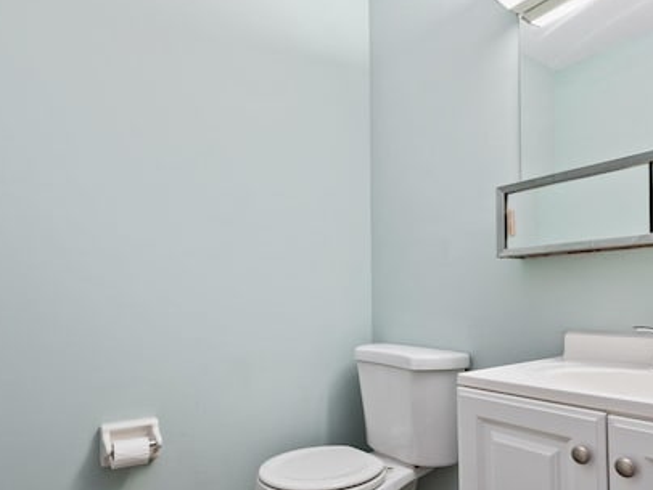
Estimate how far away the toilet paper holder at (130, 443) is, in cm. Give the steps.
Edges: (99, 443), (162, 443)
Actual size: about 19.1 cm
Size in pixels = 162 - 99 = 63 px
Focal length: about 470 px
Depth = focal length * actual size / size in pixels = 470 * 19.1 / 63 = 142.5 cm
